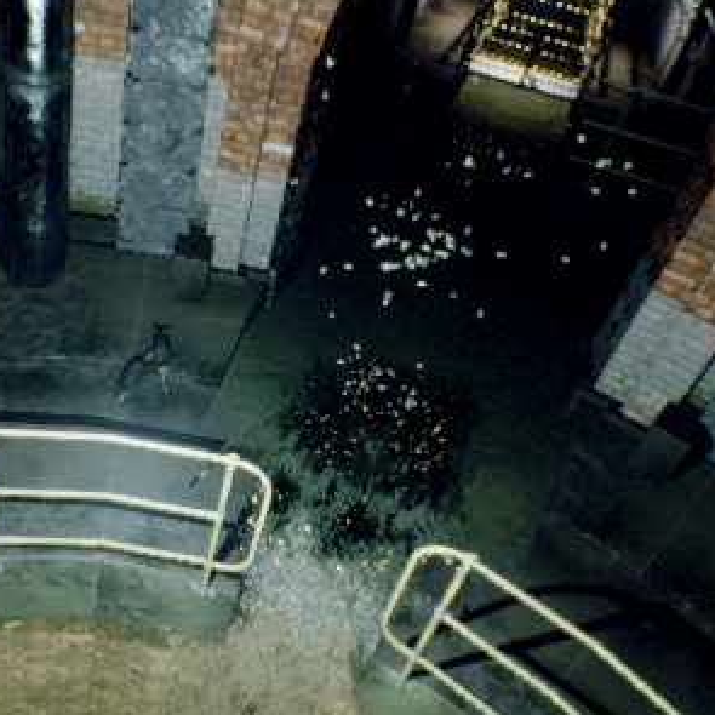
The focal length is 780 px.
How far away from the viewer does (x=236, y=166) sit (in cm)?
690

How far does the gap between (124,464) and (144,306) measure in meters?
1.84

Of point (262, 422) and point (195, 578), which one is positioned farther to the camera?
point (262, 422)

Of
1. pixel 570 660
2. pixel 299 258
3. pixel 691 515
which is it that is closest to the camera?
pixel 570 660

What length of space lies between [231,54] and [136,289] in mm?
2236

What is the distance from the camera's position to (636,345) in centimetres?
717

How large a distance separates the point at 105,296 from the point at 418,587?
3759mm

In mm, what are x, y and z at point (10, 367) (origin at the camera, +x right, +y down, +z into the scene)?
(-2958, 86, 6193)

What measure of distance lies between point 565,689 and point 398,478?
2.09m

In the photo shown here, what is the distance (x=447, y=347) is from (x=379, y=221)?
2443 millimetres

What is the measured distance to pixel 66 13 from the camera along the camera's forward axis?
18.2 ft

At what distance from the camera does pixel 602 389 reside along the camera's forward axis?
7.49 meters

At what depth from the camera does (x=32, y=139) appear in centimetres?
591

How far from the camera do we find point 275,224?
743cm

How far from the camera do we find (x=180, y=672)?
630cm

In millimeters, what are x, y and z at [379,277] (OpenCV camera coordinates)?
(178, -931, 9335)

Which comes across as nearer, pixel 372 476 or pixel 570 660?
pixel 570 660

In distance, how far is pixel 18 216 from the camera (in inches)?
248

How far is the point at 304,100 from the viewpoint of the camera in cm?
674

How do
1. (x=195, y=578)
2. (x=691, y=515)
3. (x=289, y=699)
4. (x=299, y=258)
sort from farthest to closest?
(x=299, y=258) > (x=691, y=515) > (x=289, y=699) > (x=195, y=578)

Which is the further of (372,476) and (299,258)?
(299,258)

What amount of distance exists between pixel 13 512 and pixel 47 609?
77cm

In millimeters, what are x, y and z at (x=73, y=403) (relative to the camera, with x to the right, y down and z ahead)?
(-2351, 383, 6069)
